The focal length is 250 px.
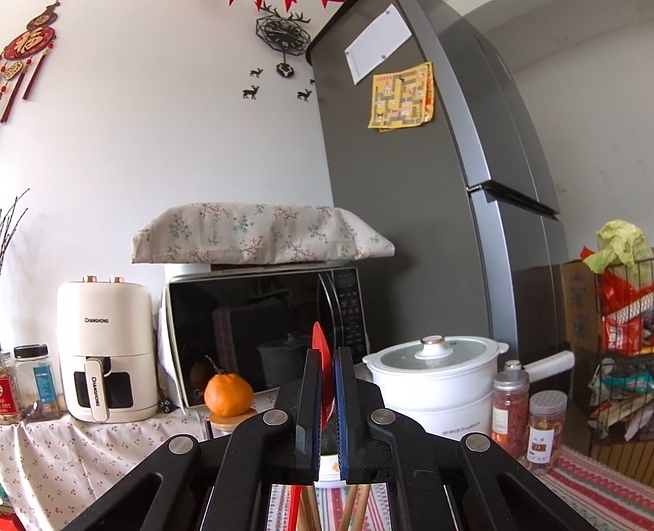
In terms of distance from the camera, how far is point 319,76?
1166 millimetres

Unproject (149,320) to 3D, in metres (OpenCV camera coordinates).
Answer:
(-0.398, 0.102, 0.584)

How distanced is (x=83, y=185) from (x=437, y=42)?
114.9 centimetres

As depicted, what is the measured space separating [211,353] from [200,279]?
0.15 m

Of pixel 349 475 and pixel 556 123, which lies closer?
pixel 349 475

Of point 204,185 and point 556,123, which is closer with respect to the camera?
point 204,185

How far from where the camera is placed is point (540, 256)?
31.15 inches

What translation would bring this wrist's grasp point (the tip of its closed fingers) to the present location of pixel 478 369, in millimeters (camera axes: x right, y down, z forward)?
(220, 103, 263)

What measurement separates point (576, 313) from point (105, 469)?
1.46 m

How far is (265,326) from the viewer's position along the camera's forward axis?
24.27 inches

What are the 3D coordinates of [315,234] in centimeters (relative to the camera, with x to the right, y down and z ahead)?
(-3.0, -9.1, 68.5)

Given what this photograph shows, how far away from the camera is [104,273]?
0.70m

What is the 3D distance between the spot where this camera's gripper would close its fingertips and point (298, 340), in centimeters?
54.6

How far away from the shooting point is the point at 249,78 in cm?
104.4

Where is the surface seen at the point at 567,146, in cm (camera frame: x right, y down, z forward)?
(223.6, -120.0, 196.9)

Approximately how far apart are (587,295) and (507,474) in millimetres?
1073

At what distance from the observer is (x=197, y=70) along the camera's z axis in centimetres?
91.7

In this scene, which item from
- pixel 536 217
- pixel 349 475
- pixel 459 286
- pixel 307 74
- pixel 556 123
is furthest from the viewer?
pixel 556 123

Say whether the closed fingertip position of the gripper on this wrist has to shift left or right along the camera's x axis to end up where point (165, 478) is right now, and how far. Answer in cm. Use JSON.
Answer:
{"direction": "left", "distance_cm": 3.7}

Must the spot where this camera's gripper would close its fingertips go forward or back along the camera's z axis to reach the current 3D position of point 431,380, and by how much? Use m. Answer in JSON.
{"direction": "forward", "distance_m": 0.268}

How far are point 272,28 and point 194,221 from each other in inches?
48.86

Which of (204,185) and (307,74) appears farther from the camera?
(307,74)

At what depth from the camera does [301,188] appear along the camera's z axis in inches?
43.30

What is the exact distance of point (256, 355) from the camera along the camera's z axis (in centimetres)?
59.8

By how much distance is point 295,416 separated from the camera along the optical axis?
0.265 ft

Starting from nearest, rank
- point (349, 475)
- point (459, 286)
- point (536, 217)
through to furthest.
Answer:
1. point (349, 475)
2. point (459, 286)
3. point (536, 217)

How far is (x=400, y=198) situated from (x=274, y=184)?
457 millimetres
